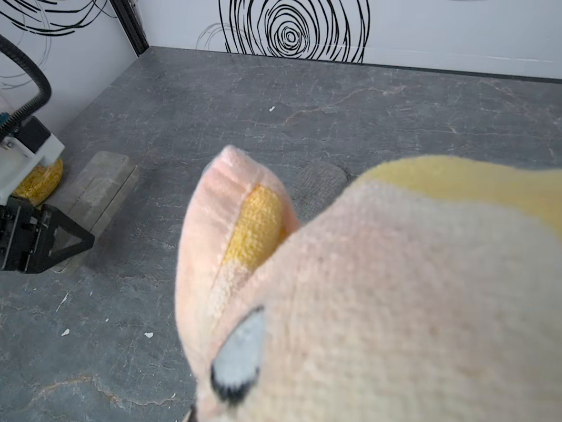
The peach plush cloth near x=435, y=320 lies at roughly 5 centimetres from the camera.
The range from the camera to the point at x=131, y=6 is 75 centimetres.
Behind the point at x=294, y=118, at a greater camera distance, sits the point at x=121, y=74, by 19 centimetres.
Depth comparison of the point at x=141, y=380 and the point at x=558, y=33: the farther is the point at x=558, y=33.
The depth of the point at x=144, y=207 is 47 centimetres.
